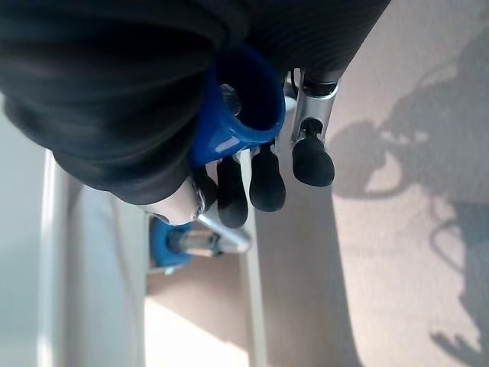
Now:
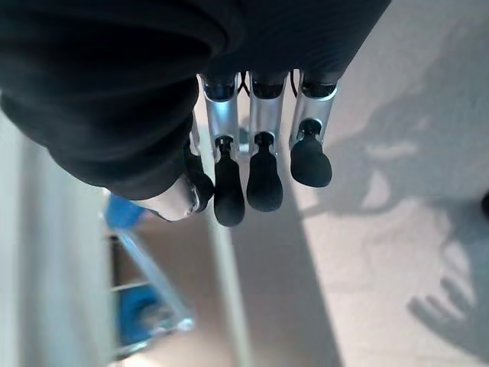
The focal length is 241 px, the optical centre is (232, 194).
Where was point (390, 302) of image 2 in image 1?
[408, 266]
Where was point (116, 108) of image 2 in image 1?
on the gripper
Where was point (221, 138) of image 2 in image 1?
moved
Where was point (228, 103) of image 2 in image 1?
moved
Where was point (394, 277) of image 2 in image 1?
[417, 243]
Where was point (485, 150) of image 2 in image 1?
out of view
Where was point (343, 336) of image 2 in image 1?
[353, 295]
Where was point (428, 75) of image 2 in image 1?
out of view
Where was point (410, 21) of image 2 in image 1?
out of view
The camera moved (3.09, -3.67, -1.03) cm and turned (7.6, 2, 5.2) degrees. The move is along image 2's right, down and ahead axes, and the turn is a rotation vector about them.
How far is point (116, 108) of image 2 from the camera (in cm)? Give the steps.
In image 1: it moves with the camera, so can't triangulate
Depth by eye ≈ 5.1 cm
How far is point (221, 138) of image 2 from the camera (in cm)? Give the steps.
In image 1: it moved, so can't triangulate
Depth by eye ≈ 13.7 cm
